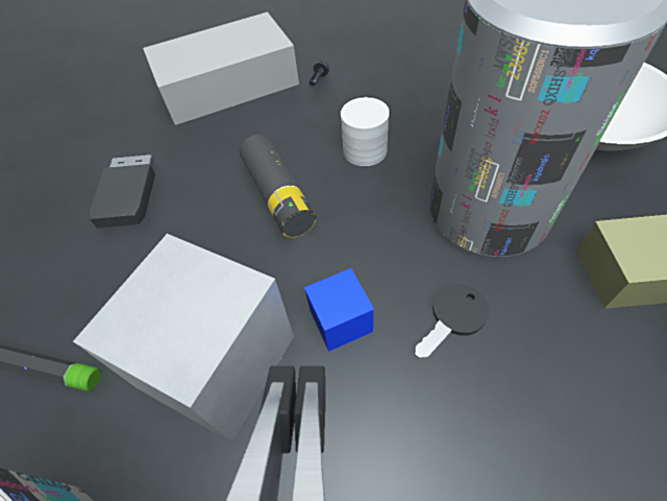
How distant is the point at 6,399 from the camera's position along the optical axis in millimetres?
202

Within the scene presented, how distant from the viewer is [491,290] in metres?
0.219

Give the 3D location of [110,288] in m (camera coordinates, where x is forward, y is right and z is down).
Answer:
(0.234, -0.120, 0.020)

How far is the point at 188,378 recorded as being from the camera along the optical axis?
0.147 meters

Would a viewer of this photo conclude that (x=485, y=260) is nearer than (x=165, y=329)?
No

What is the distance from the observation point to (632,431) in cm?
17.8

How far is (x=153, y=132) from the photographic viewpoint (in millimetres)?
308

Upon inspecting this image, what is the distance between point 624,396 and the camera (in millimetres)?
186

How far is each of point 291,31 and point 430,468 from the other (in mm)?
348

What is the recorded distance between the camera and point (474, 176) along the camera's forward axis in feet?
0.624

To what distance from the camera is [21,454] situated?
0.188m

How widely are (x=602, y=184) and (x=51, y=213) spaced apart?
332 mm

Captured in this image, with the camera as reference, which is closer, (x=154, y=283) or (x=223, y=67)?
(x=154, y=283)

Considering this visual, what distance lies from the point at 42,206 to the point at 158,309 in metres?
0.168

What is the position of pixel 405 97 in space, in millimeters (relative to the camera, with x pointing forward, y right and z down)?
(312, 52, -110)

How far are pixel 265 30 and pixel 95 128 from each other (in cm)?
14.2

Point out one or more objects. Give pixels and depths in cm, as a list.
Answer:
- bolt (319, 71): 32.4 cm
- battery (277, 187): 24.0 cm
- cube (340, 309): 19.2 cm
- can (530, 112): 15.4 cm
- key (454, 316): 20.8 cm
- plug (123, 192): 26.1 cm

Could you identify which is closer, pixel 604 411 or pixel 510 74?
pixel 510 74
